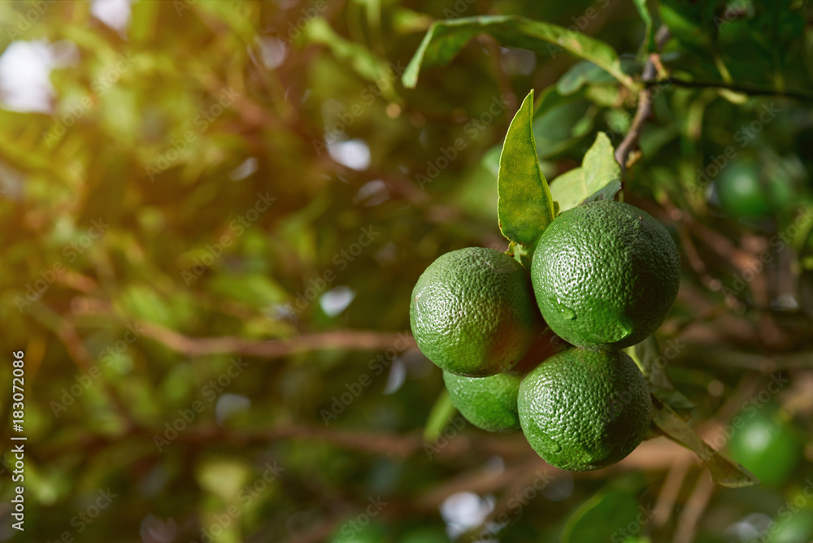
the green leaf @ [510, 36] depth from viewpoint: 37.5 cm
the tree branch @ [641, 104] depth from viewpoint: 35.2 cm
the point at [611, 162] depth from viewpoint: 32.4 cm
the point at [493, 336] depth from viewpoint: 30.6 cm
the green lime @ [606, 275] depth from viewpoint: 29.6 cm
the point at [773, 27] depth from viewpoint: 39.4 cm
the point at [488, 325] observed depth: 30.5 cm
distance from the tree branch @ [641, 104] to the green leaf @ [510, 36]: 6.4 cm
